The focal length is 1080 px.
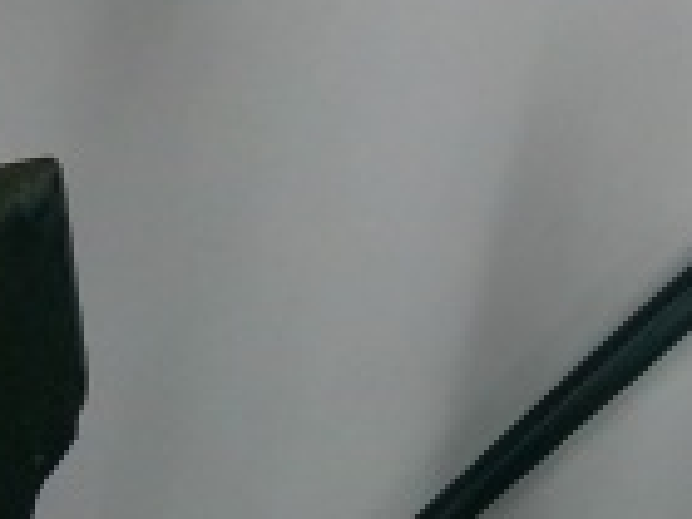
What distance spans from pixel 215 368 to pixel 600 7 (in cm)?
9.2

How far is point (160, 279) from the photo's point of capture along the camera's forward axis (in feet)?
0.624

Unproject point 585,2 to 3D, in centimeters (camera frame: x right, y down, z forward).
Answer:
(4.2, -4.5, 18.5)

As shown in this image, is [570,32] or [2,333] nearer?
[2,333]

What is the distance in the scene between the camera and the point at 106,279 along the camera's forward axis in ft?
0.627

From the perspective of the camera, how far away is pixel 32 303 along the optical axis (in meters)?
0.092

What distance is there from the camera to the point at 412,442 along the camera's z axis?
0.604ft

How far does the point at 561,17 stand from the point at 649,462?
7.8 centimetres

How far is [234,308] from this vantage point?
0.618ft

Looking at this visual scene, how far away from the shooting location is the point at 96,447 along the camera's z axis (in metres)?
0.190

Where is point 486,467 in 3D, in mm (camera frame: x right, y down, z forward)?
(24, 35, 179)

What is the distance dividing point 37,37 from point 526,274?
0.096 m

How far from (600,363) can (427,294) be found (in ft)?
0.104

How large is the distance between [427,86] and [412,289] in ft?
0.116

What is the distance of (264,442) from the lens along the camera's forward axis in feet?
0.613

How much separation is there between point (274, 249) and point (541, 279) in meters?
0.046

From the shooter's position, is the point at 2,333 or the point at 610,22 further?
the point at 610,22

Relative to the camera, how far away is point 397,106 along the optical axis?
0.615ft

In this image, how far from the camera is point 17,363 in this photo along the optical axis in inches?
3.50

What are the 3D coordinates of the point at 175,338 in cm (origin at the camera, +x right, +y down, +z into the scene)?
(-2.9, 1.4, 18.9)
